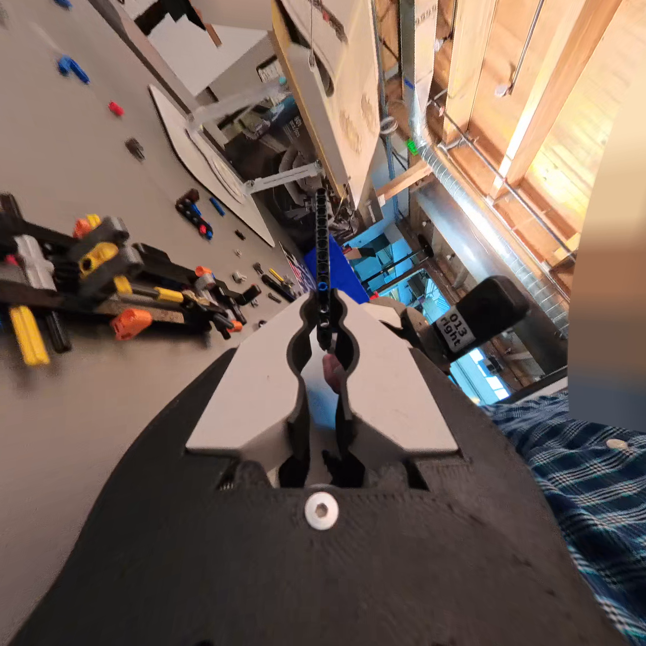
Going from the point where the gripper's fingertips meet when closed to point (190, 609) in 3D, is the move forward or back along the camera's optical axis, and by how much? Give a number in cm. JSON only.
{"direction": "back", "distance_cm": 11.3}

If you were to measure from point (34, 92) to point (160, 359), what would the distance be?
17.5 centimetres

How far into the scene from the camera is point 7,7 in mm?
175

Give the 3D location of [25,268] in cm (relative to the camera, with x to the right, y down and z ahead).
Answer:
(-10.3, -1.9, 9.4)

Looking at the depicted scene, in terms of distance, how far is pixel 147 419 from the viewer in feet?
0.376

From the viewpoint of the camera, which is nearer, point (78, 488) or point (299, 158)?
point (78, 488)

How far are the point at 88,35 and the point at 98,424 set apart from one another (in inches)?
15.26

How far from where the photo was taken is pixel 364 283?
4140 millimetres

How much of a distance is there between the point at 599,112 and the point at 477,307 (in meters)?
3.792

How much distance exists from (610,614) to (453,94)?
4.917m

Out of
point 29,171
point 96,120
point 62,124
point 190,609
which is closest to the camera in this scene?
point 190,609

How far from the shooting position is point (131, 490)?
0.183 feet

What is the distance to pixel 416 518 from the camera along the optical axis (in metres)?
0.048

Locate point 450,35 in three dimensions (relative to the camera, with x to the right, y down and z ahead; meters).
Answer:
(1.618, -3.666, 3.452)

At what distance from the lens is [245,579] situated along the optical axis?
41mm

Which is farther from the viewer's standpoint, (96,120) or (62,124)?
(96,120)

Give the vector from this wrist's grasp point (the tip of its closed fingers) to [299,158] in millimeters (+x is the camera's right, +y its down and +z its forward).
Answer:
(-52, -347, 445)

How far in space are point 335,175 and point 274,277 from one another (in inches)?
8.25

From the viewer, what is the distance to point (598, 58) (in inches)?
90.01

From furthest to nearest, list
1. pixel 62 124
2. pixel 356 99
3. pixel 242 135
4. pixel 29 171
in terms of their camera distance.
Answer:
pixel 242 135
pixel 356 99
pixel 62 124
pixel 29 171

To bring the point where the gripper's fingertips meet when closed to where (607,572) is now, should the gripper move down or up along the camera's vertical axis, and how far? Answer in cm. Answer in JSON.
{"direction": "down", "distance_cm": 14.8}

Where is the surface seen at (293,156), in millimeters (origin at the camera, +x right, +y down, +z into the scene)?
(-63, -362, 589)

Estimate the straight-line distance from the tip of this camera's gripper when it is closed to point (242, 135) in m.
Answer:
0.587

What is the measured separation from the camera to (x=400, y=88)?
4617 mm

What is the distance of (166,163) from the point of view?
271 mm

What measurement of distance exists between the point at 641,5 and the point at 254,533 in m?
3.705

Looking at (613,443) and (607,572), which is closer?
(607,572)
